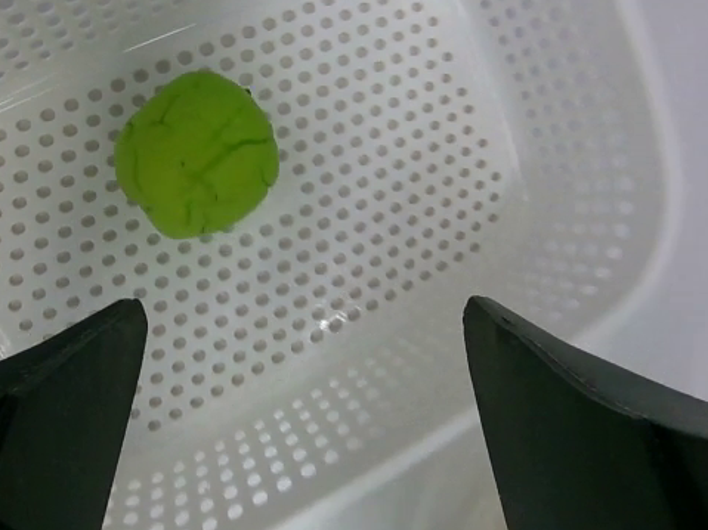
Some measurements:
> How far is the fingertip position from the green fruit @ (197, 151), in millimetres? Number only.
110
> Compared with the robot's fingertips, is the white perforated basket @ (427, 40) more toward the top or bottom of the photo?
top
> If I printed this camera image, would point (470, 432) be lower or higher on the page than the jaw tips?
lower
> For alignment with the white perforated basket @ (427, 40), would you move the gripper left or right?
right
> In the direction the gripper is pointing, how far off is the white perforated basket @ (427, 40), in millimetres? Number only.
213
